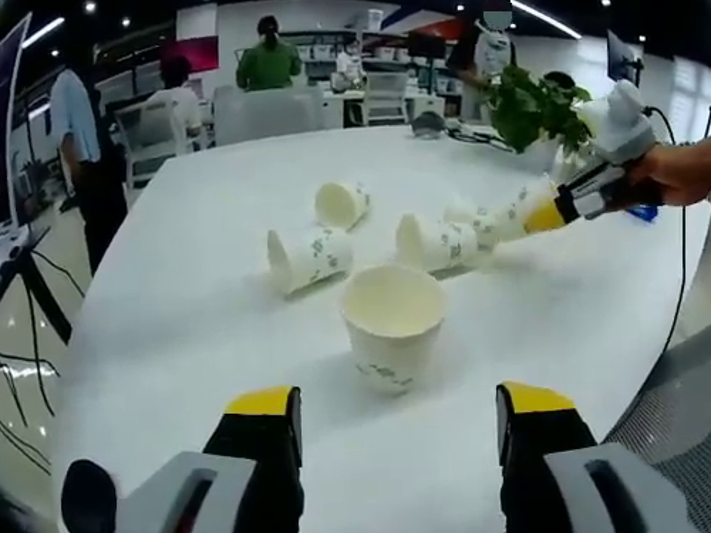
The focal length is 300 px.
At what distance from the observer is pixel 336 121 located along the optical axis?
2681mm

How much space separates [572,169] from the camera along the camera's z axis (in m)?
0.653

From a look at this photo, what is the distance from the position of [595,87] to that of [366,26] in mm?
4399

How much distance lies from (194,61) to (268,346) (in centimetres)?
283.2

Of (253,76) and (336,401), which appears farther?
(253,76)

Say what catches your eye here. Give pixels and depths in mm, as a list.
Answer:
- potted plant (539, 107): 587 mm
- white table (191, 320): 310 mm

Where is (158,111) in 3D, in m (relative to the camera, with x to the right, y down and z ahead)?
(-1.170, -0.843, 1.288)

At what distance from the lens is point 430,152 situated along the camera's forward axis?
0.827m

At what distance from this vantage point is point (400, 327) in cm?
18.2

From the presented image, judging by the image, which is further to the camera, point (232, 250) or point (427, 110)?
point (427, 110)

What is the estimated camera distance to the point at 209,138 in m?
1.822

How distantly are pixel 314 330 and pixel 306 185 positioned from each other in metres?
0.394

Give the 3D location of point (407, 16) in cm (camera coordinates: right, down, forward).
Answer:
(79.4, -468.1, 415.9)

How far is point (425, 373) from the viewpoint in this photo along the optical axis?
25.3 centimetres

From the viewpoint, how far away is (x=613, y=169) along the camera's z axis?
208 millimetres

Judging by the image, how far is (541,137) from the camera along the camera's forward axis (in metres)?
0.667

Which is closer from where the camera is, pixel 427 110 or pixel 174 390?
pixel 174 390

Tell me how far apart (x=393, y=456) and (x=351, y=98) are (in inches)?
123.65
